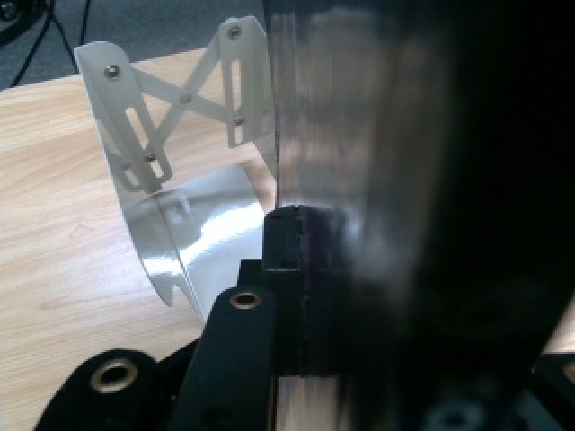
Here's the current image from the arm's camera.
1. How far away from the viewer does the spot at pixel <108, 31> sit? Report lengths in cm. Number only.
124.6
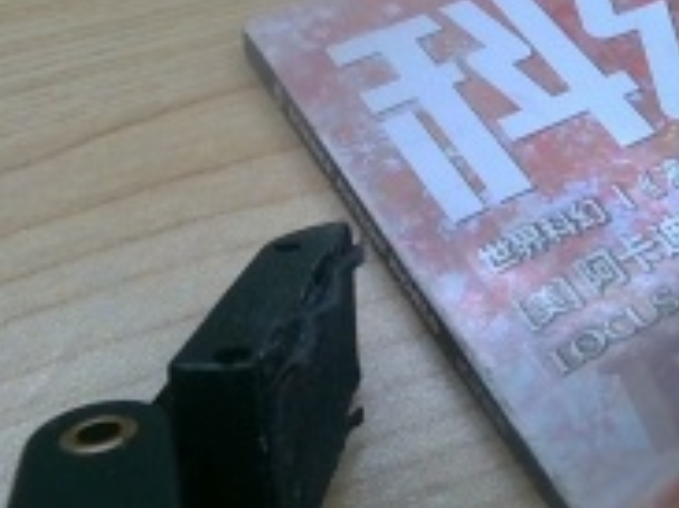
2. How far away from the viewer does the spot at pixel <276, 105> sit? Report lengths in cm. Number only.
13.8
